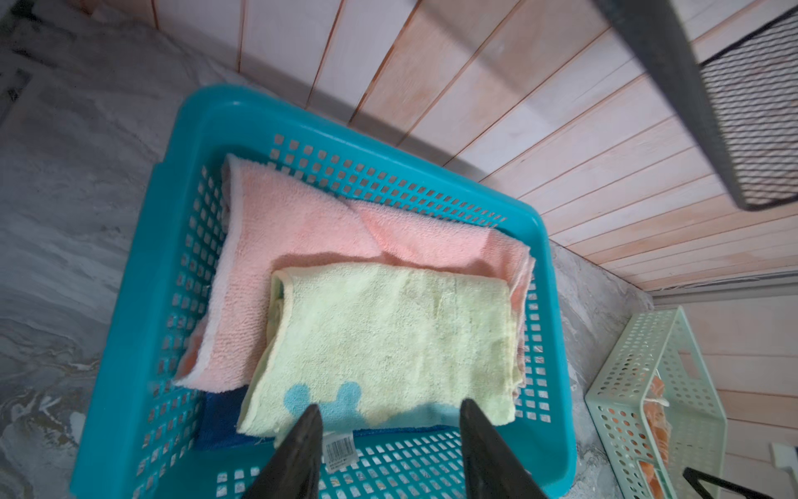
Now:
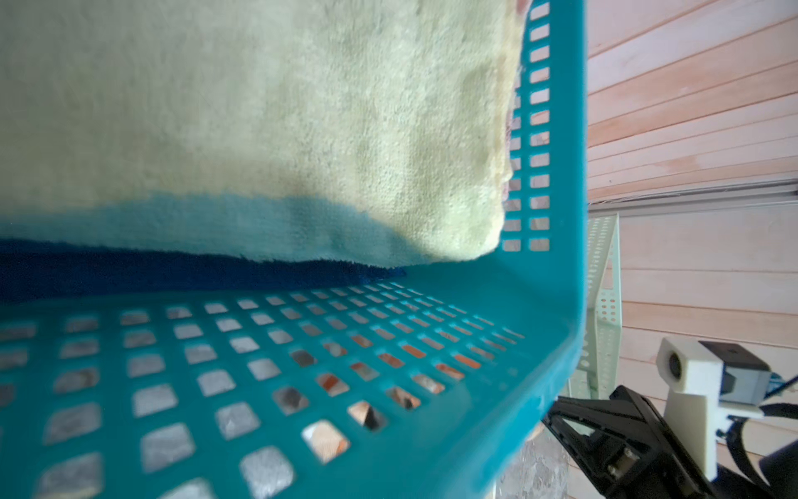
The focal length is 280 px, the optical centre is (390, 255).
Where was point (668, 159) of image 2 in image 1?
[719, 256]
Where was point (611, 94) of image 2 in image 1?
[627, 229]
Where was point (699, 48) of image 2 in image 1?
[681, 205]
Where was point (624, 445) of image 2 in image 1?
out of view
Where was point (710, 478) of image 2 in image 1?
out of view
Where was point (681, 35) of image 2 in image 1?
[661, 202]
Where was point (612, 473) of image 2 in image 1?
out of view
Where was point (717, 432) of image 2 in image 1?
out of view
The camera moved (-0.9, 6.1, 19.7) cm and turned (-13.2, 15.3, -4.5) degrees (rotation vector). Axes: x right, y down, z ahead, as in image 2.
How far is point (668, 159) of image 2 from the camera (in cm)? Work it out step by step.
Same point in image 1: (719, 256)
Lens distortion: small
With the camera's turn undone = (719, 256) rotated by (13.2, -15.3, 4.5) degrees = (585, 215)
Disparity in x = 585 - 668 = -83 px
Pixels from centre = 585 - 390 = 195 px
Depth = (focal length * move right - pixels from centre * move ahead) / disparity = (280 * (-0.9) - 195 * 19.7) / (-83) = (-252 - 3841.5) / (-83) = -4093.5 / (-83) = 49.3 cm
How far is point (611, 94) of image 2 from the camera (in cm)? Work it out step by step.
Same point in image 1: (627, 229)
Lens distortion: small, but non-square pixels can throw off triangulation
Depth by eye: about 37.3 cm
